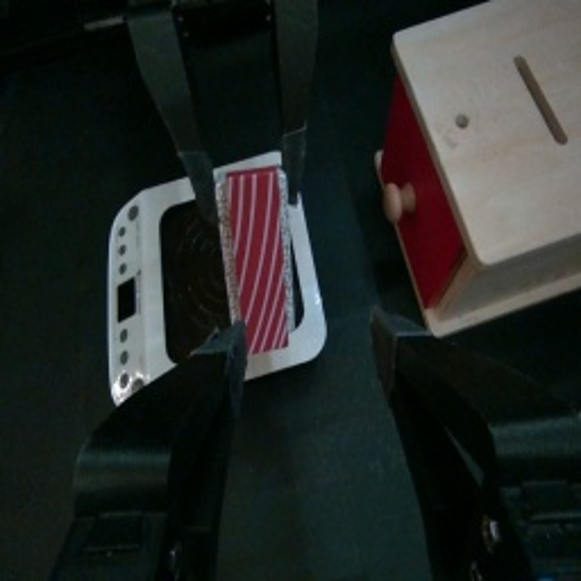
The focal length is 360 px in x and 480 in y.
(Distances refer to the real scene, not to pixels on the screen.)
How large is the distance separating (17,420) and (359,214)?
31.7 centimetres

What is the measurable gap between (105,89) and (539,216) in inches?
17.27

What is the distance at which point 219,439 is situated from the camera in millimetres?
114

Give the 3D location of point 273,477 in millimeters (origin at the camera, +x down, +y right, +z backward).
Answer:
(106, -14, -265)

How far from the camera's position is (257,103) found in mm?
382

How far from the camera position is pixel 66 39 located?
42.8 cm

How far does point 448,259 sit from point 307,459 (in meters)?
0.15

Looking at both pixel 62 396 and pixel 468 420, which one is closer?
pixel 468 420

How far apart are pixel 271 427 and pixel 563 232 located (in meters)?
0.21

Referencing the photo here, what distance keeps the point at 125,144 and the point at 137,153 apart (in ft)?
0.06

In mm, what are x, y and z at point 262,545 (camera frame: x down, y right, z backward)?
(137, -21, -251)

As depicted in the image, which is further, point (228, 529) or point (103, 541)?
point (228, 529)

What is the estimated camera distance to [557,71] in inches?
8.82

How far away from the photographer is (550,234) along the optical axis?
0.633 feet

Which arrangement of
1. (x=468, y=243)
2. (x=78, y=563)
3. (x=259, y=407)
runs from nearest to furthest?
1. (x=78, y=563)
2. (x=468, y=243)
3. (x=259, y=407)

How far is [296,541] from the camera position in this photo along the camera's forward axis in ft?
0.82

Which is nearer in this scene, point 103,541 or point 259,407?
point 103,541

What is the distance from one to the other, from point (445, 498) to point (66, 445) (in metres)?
0.29

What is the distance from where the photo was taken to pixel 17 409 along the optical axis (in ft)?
0.95

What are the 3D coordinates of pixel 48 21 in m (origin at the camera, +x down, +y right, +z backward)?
(-0.247, -0.300, -0.435)

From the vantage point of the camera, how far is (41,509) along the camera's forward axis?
26.4 centimetres

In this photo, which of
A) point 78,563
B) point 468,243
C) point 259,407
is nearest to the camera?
point 78,563

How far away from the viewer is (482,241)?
194 millimetres
